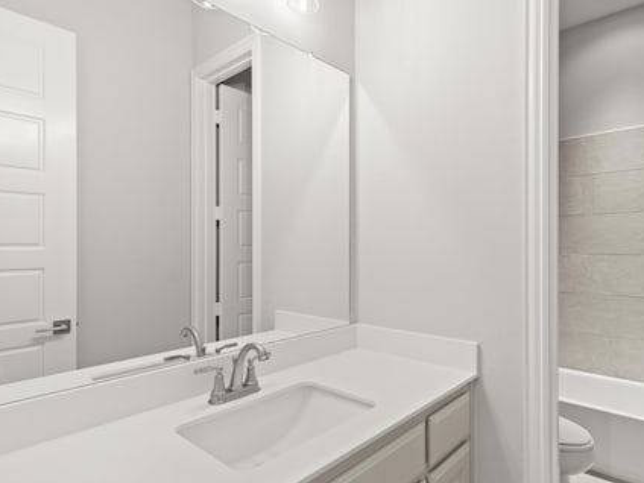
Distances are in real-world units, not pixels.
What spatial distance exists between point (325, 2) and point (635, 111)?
2023mm

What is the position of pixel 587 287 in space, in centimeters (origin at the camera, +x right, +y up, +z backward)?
(170, -30, -253)

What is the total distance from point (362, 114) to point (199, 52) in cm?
66

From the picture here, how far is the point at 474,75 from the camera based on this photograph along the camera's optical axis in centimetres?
136

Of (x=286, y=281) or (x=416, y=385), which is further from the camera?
(x=286, y=281)

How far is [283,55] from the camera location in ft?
4.94

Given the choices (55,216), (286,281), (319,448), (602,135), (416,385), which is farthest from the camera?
(602,135)

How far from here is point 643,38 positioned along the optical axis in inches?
92.6

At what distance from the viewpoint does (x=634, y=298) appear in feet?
7.66

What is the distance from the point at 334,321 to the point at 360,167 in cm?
61

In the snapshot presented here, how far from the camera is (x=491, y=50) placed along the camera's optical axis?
1320mm

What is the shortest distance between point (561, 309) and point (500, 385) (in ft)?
5.59

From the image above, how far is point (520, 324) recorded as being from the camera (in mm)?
1245

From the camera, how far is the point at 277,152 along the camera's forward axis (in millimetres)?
1525

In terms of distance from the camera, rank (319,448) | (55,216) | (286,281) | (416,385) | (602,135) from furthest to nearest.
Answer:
(602,135), (286,281), (416,385), (55,216), (319,448)

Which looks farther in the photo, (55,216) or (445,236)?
(445,236)

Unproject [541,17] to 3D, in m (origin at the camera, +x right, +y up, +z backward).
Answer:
(0.66, 0.67, -1.22)

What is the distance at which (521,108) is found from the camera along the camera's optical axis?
1.25m

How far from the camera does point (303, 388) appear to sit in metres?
1.30

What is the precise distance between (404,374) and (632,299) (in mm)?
1887

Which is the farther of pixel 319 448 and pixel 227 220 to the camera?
pixel 227 220

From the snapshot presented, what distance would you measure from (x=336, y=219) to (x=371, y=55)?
66cm

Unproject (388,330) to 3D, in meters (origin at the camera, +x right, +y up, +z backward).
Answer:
(0.25, -0.33, -1.57)
